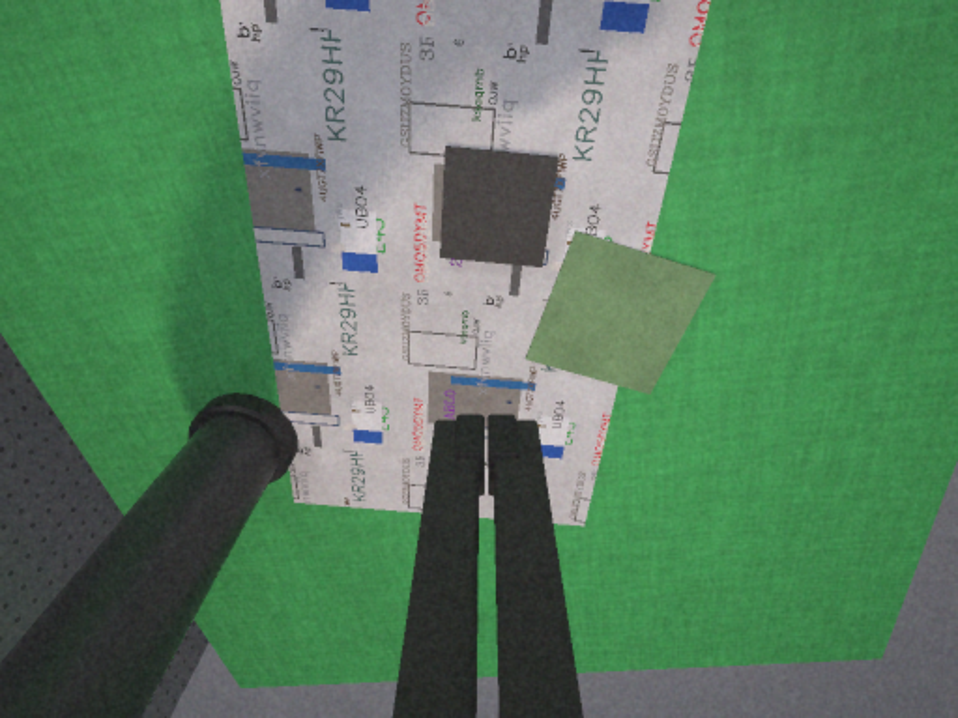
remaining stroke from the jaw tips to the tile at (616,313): 24.6 cm.
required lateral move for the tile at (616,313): Right.
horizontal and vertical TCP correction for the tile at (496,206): 0.8 cm to the right; 0.7 cm up.
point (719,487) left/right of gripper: Right.
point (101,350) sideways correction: 31.9 cm to the left.
